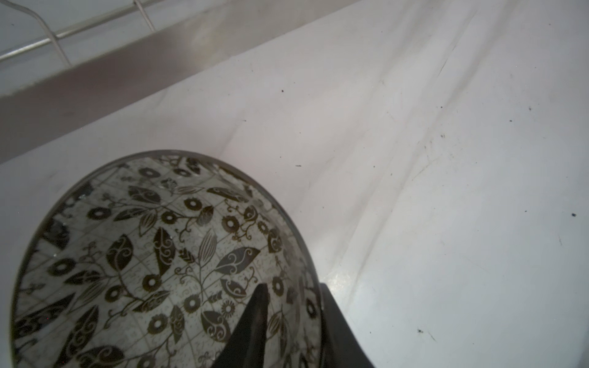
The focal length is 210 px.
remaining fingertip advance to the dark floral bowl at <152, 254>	0.020 meters
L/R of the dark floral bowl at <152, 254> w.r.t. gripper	left
